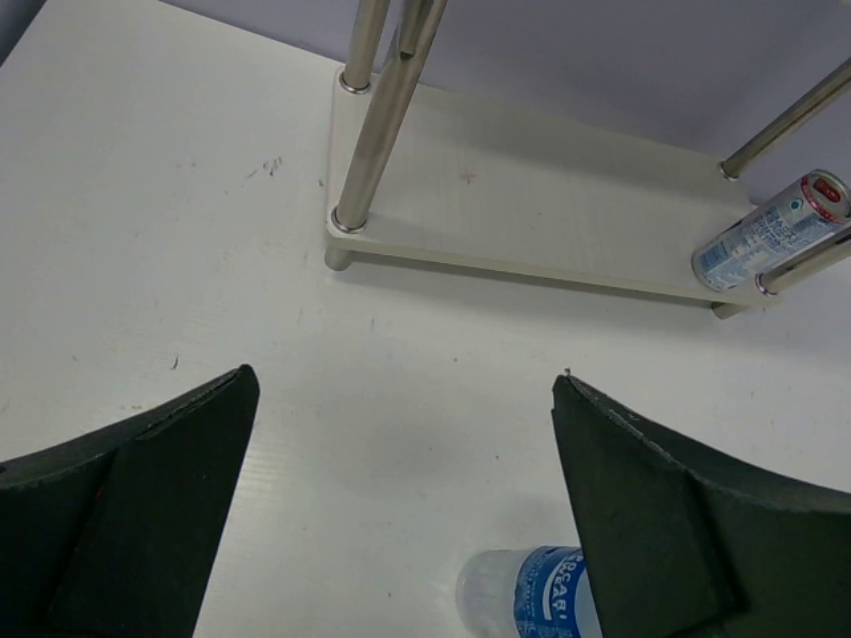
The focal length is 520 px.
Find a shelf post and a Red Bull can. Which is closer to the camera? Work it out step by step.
Shelf post: pixel (420, 19), depth ≈ 26.5 cm
Red Bull can: pixel (811, 209), depth ≈ 43.3 cm
Comparison: 26.5 < 43.3
Answer: shelf post
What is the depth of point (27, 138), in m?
0.442
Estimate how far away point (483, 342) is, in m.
0.502
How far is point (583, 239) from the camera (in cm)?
50.7
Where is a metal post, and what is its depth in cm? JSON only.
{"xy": [829, 89], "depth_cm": 52.4}
